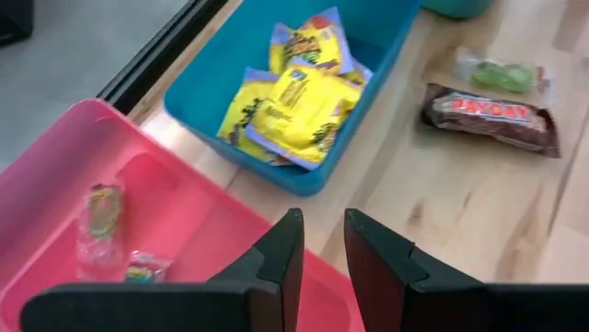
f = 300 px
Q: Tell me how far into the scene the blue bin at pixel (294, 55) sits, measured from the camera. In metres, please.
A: 0.262 m
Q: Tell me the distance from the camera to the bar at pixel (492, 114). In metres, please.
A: 0.219 m
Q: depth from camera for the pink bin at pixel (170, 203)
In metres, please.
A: 0.248 m
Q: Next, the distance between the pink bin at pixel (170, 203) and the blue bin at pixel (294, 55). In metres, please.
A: 0.165 m
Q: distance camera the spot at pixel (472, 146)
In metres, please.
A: 0.236 m
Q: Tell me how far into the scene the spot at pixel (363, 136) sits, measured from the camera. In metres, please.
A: 0.251 m
